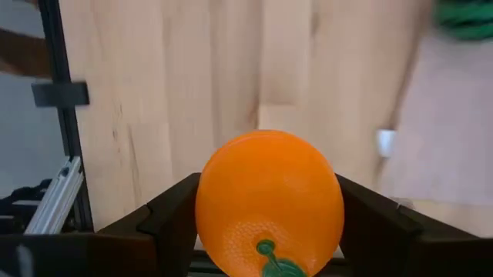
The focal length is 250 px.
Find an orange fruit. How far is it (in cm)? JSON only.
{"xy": [269, 205], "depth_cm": 7.3}
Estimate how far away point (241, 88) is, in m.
0.241
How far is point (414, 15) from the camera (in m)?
0.213
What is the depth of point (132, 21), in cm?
23.7
